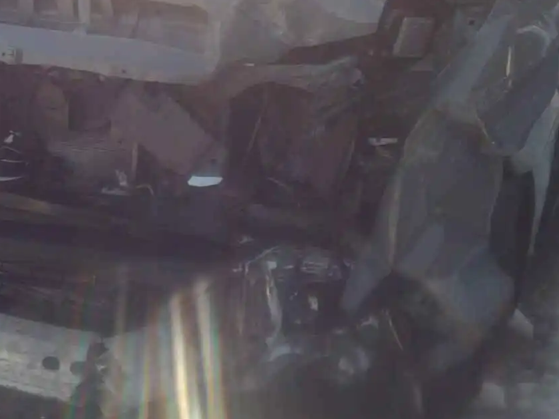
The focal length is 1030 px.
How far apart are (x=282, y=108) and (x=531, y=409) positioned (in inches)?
47.0

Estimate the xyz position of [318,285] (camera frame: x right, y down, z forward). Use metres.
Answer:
(0.09, 0.17, 2.31)

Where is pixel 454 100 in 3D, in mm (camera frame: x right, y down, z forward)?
(407, -255, 2419)

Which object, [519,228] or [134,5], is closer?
[134,5]

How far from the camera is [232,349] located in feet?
7.49

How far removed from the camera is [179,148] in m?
2.39

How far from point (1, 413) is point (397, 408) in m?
1.22

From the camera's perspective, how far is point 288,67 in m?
2.34

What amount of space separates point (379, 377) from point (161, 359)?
19.7 inches

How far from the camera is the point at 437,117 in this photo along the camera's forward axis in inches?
95.2

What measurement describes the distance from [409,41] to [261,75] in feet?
1.53

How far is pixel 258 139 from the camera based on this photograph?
8.17ft

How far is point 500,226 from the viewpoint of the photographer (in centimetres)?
268

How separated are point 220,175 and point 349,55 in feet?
1.40

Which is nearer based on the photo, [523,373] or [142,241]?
[142,241]

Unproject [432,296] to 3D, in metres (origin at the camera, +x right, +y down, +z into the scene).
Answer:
(0.35, 0.20, 2.38)

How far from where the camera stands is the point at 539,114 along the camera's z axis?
8.84 feet

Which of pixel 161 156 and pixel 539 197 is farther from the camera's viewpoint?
pixel 539 197

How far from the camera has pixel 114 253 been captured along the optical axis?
237cm

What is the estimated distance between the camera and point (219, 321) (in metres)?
2.29

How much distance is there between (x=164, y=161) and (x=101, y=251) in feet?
0.84
